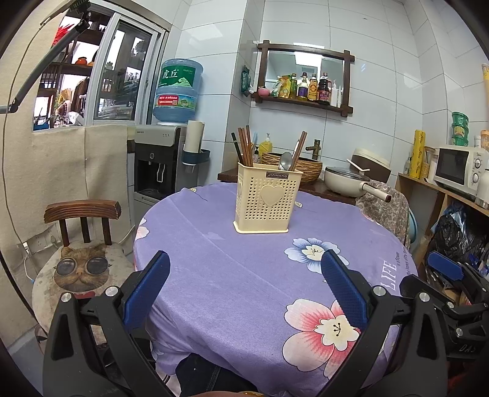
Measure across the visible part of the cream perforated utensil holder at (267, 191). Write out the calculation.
Real size ≈ 13.6 cm
Edge pixels: (236, 197), (294, 202)
Size in pixels = √((294 − 236)² + (202 − 197)²) = 58 px
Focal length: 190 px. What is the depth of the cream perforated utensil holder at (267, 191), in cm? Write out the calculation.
Distance from the camera = focal length × real size ÷ size in pixels = 190 × 13.6 ÷ 58 = 44.6 cm
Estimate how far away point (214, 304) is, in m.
0.220
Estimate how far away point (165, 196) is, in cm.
99.7
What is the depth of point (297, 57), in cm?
114.2
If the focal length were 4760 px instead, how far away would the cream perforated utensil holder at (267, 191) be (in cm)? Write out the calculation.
Distance from the camera = focal length × real size ÷ size in pixels = 4760 × 13.6 ÷ 58 = 1116.1 cm
